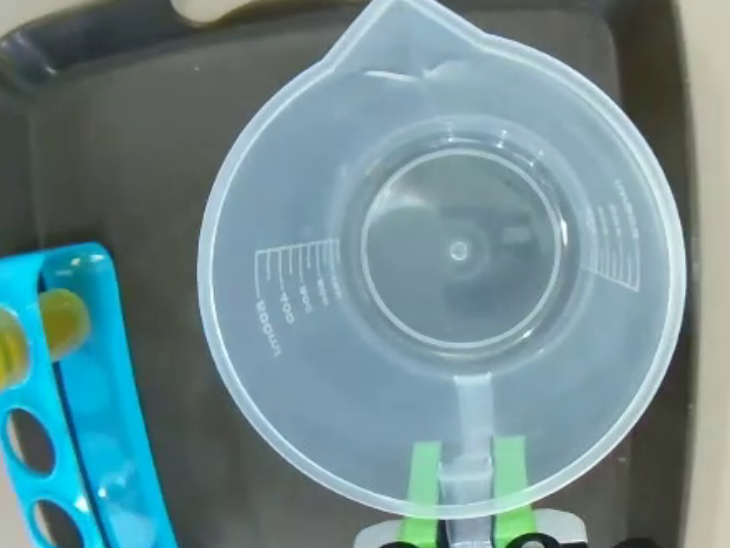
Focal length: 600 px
Tell me the distance from the viewpoint to the spot at (x=558, y=446). Use centimetres.
Roughly 12.0 centimetres
Tell me the distance from the viewpoint to the rack near (x=133, y=472). Use centimetres.
Roughly 23.6 centimetres
Tell me the distance from the viewpoint to the black tray near (x=98, y=124). Use centimetres.
Roughly 23.6 centimetres
Tell me the distance from the viewpoint to the spot at (x=545, y=108). Use centimetres.
Roughly 11.8 centimetres
Tell me the distance from the viewpoint to the spot at (x=96, y=399). Use centimetres.
Roughly 22.0 centimetres
Tell me the distance from the viewpoint to the spot at (x=156, y=272). Use centimetres.
Roughly 24.2 centimetres
